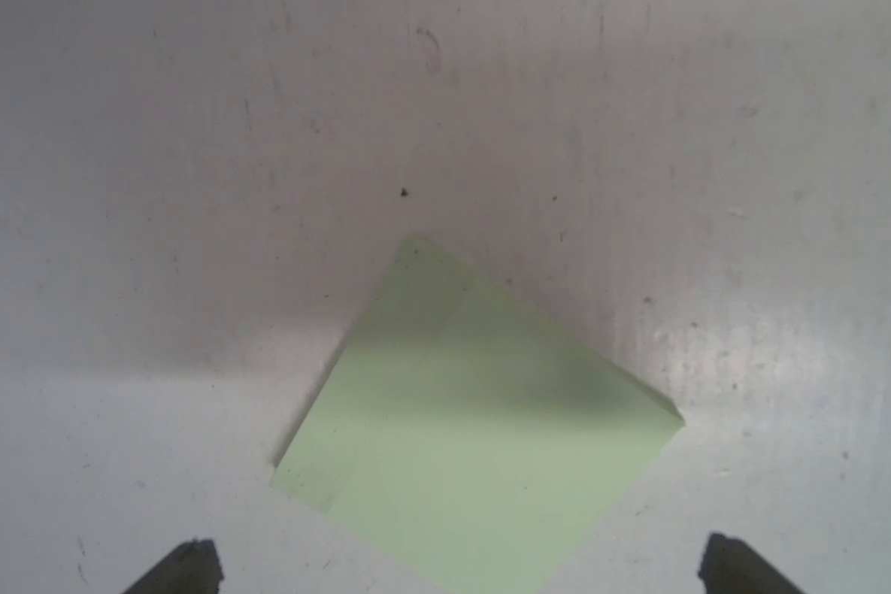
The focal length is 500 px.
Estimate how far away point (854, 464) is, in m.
0.12
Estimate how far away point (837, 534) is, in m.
0.13
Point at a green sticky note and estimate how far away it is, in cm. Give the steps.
Location: (472, 438)
Endpoints: (339, 355), (595, 523)
Span in pixels = √((595 − 339)² + (523 − 355)²) = 306 px
True span ≈ 8.1 cm
Distance = focal length × true span ÷ span in pixels = 500 × 8.1 ÷ 306 = 13.2 cm
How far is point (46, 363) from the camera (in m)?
0.14
